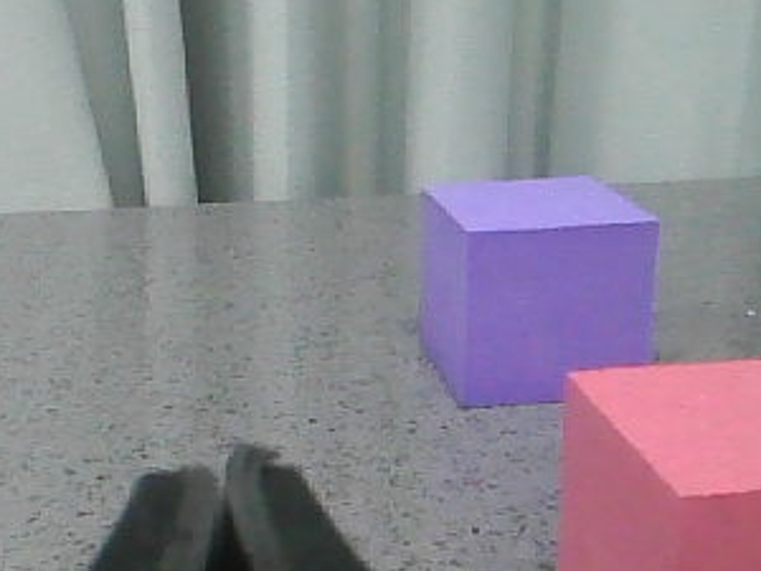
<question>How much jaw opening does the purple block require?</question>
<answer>About 7.6 cm across.</answer>
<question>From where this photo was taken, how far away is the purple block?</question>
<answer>It's 38.8 cm away.</answer>
